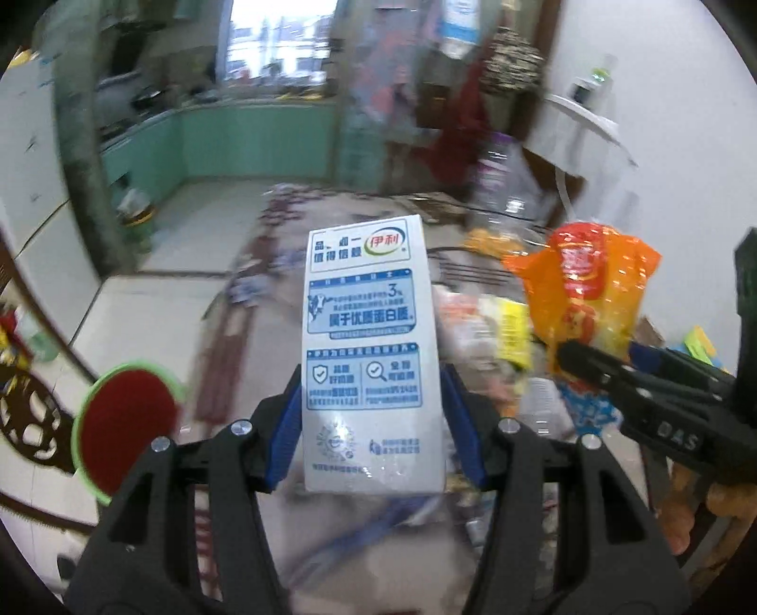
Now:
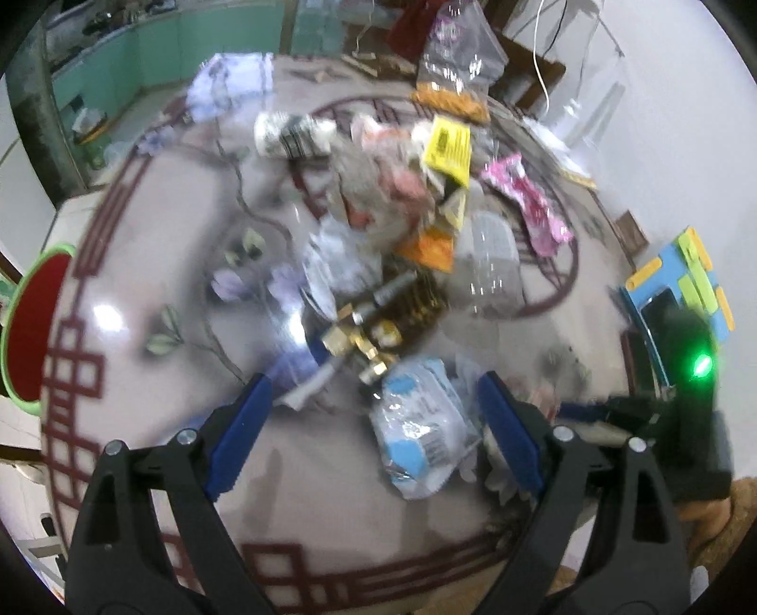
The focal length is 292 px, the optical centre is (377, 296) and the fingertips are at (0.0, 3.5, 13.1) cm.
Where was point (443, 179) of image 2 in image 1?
[513, 365]
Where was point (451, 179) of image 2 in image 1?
[519, 365]
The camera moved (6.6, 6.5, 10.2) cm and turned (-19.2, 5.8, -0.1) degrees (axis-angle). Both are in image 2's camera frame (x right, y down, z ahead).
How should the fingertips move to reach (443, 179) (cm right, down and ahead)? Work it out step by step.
In image 1: (513, 365)
Lens distortion: too large to triangulate
Depth by eye ≈ 20.6 cm
Right of the camera ≈ 5.1 cm
Down from the camera ≈ -8.9 cm
From the fingertips = (right, down, depth) - fingertips = (5.1, -8.9, 20.6) - (0.0, 3.5, 13.1) = (5.1, -12.4, 7.5) cm
Between the fingers? no
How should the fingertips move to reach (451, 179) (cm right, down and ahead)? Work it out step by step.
In image 1: (519, 365)
Lens distortion: too large to triangulate
Depth by eye ≈ 20.7 cm
Right of the camera ≈ 5.7 cm
Down from the camera ≈ -9.0 cm
From the fingertips = (right, down, depth) - fingertips = (5.7, -9.0, 20.7) - (0.0, 3.5, 13.1) = (5.7, -12.5, 7.6) cm
Between the fingers? no
